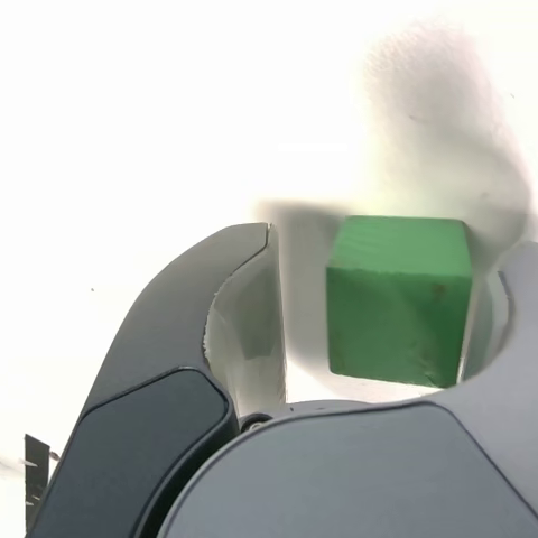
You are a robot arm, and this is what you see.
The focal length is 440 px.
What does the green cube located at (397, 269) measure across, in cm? Approximately 3.6 cm
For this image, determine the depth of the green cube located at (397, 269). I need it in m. Approximately 0.116 m
